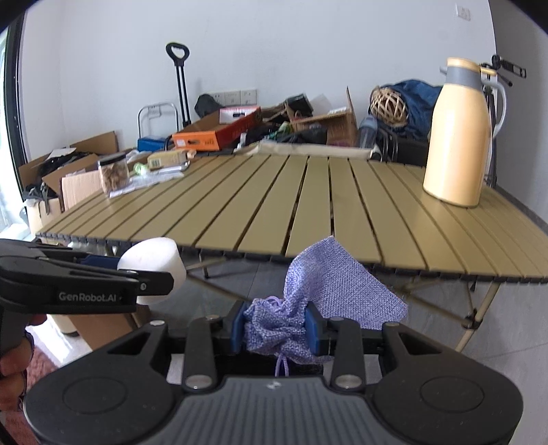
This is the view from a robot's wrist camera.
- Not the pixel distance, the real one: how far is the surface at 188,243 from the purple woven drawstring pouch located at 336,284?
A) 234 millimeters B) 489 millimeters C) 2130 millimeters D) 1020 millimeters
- A)
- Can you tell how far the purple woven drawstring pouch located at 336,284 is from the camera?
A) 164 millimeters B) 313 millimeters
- A)
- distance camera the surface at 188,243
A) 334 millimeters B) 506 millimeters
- A)
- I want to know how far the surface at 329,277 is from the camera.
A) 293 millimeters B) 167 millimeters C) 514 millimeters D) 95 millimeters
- B)
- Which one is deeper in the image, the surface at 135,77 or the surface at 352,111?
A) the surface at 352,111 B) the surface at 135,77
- B)
